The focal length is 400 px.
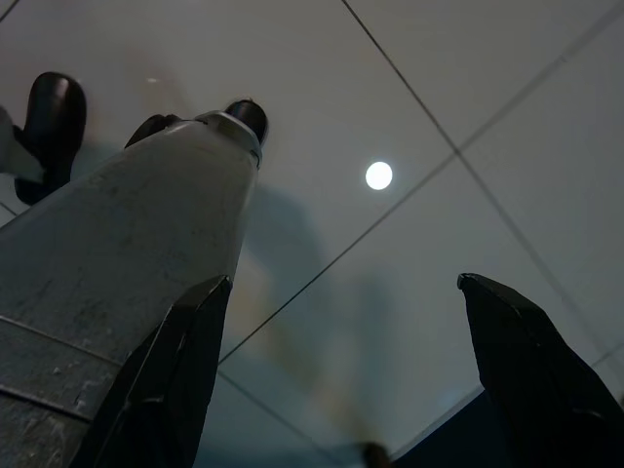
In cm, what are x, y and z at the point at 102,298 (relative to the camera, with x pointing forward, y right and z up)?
(10.3, -5.5, -1.8)

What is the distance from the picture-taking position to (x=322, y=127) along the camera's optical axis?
611mm

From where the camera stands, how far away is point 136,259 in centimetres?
11.8

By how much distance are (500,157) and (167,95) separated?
540 mm

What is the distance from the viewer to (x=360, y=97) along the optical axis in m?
0.607

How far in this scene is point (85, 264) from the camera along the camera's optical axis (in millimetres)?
109

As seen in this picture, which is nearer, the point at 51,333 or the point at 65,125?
the point at 51,333

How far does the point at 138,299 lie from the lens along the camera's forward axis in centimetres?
10.8

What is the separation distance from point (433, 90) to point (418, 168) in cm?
12.3

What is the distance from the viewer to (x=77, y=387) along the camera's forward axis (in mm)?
85

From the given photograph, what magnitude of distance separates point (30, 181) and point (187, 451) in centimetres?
62.2

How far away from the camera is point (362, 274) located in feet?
2.260

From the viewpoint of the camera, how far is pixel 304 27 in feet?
1.876

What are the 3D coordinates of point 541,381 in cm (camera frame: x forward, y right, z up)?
(7.5, 4.4, -2.9)

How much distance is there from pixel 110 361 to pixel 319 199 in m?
0.561

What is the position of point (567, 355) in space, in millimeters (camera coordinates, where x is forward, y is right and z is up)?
(76, 50, -24)

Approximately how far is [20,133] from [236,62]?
0.310 metres

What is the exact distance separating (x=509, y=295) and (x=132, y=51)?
614mm

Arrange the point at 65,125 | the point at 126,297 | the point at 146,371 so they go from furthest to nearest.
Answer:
the point at 65,125, the point at 126,297, the point at 146,371

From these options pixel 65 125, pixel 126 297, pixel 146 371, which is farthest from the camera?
pixel 65 125

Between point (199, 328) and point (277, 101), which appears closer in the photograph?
point (199, 328)

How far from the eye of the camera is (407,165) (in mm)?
646

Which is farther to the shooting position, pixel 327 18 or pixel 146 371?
pixel 327 18
